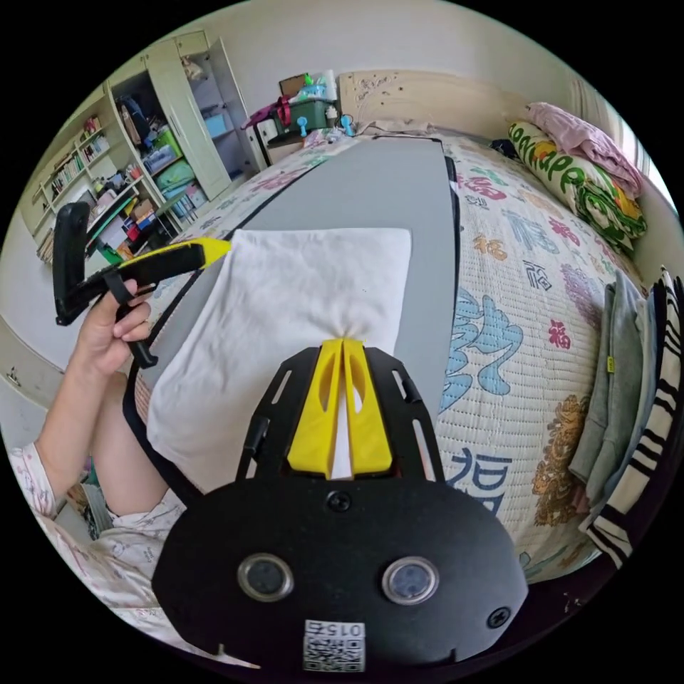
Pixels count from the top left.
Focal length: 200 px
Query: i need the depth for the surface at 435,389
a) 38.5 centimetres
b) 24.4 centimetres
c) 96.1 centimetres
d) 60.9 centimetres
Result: b) 24.4 centimetres
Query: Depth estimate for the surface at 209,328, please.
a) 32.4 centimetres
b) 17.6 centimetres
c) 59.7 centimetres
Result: a) 32.4 centimetres
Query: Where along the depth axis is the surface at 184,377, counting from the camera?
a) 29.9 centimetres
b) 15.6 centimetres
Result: a) 29.9 centimetres
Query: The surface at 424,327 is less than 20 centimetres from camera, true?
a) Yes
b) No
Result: b) No
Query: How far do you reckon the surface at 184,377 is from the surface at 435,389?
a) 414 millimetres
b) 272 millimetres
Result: a) 414 millimetres
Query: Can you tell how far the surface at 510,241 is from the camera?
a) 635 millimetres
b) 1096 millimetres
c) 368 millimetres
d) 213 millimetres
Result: c) 368 millimetres
